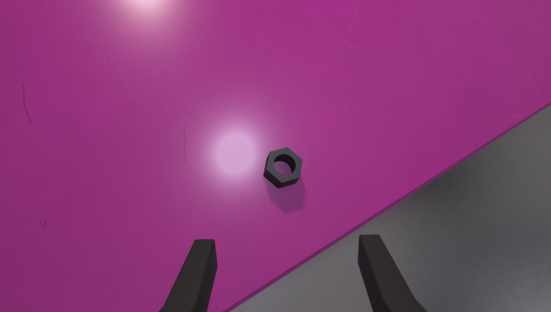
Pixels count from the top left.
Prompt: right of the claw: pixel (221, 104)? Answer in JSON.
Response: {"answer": false}

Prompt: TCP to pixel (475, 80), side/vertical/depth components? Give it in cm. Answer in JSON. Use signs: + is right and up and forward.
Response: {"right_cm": 14.7, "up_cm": 2.6, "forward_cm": 17.7}

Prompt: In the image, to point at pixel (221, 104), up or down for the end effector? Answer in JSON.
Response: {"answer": "up"}

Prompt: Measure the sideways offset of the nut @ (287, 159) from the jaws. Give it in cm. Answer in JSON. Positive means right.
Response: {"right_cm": 0.2}

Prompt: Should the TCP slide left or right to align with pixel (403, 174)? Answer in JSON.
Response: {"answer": "right"}

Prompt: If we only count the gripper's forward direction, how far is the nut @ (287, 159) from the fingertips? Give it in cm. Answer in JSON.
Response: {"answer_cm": 9.2}

